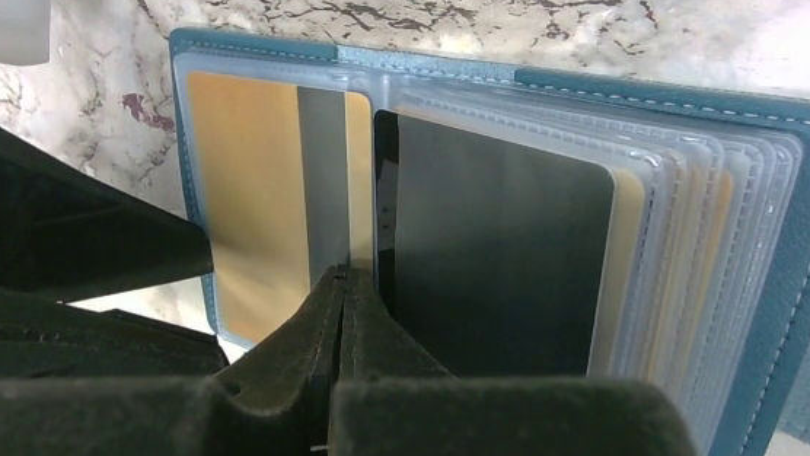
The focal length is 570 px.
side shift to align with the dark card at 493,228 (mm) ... right 31
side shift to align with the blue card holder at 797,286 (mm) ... right 80
